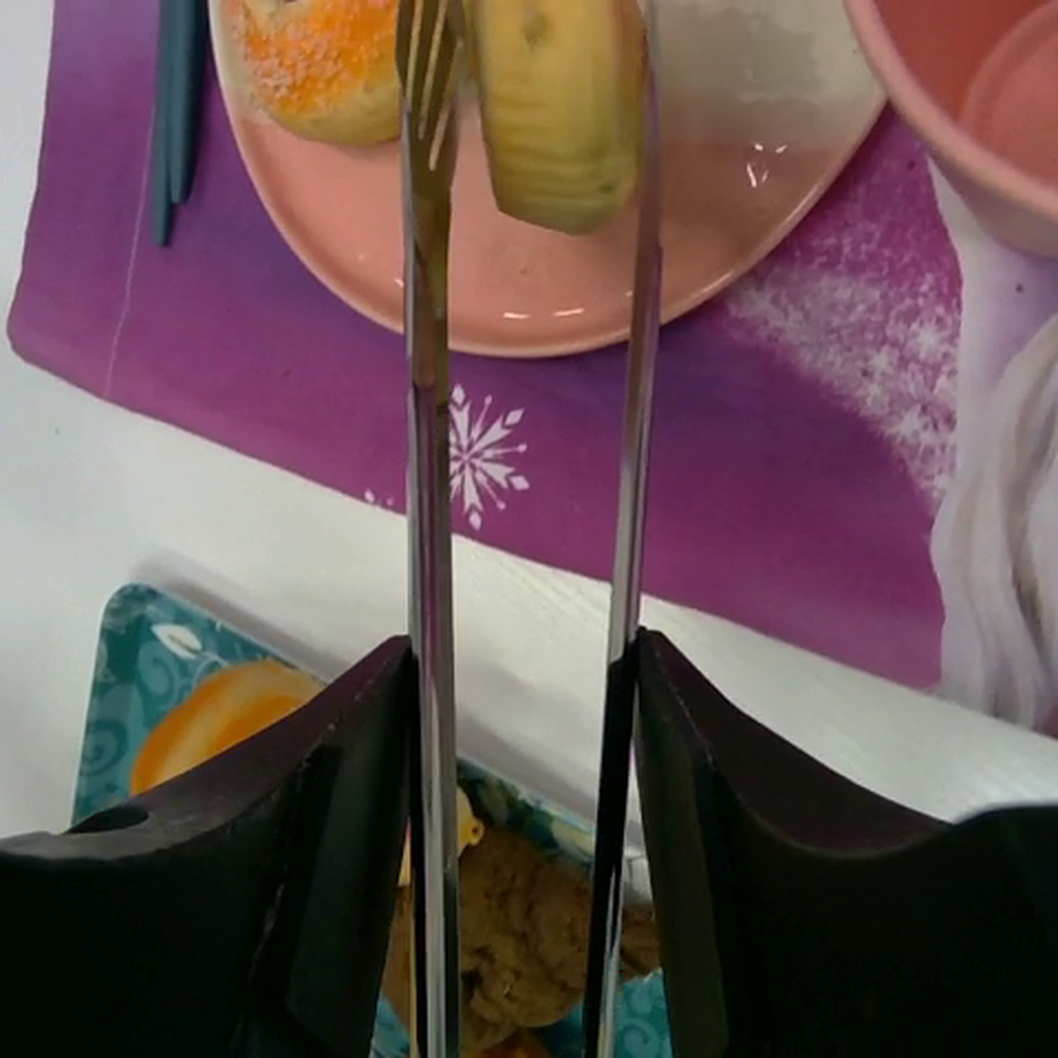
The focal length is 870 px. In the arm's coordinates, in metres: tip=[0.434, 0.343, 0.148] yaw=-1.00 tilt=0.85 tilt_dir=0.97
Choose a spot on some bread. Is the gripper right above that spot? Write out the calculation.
Bread: pixel (316, 60)
Spot straight below the gripper: (681, 571)
Error right in the image ≈ -0.087 m
Error up in the image ≈ 0.133 m
Image right, in the arm's axes = (cos(yaw), sin(yaw)) = (cos(-1.00), sin(-1.00)) = (0.540, -0.841)
Image up, in the arm's axes = (-sin(yaw), cos(yaw)) = (0.841, 0.540)
Move = error right × image right + error up × image up = -0.087 × (0.540, -0.841) + 0.133 × (0.841, 0.540) = (0.065, 0.145) m
New position = tip + move = (0.434, 0.343) + (0.065, 0.145) = (0.499, 0.488) m
Distance to move = √(0.065² + 0.145²) = 0.159 m
Lined up (within 0.02 m)? 0.159 ≥ 0.02, so no
